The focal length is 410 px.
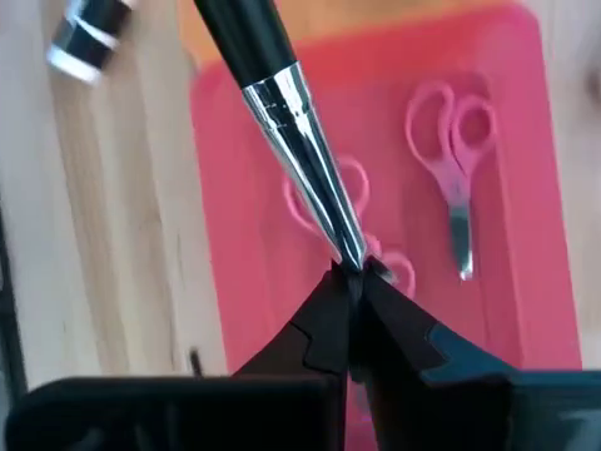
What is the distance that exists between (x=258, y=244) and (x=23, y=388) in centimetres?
23.9

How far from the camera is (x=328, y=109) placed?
278 millimetres

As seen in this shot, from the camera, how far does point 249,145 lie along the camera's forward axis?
0.29m

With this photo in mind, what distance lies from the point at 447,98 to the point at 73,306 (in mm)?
321

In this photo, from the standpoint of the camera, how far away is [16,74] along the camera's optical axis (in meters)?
0.34

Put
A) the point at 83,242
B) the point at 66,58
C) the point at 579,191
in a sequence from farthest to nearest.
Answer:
the point at 83,242, the point at 66,58, the point at 579,191

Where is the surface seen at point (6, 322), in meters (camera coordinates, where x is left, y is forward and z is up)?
(0.242, 0.347, -0.080)

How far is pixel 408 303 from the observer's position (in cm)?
8.3

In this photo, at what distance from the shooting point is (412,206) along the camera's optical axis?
0.27 m

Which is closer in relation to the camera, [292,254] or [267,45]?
[267,45]

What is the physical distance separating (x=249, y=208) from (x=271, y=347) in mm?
233

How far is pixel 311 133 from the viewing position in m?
0.08

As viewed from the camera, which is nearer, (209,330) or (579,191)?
(579,191)

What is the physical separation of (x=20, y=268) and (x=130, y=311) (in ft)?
0.34

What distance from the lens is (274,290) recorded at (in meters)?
0.29

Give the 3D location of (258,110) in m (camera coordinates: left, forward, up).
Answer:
(0.008, 0.079, 0.022)

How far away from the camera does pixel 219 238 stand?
0.30 metres
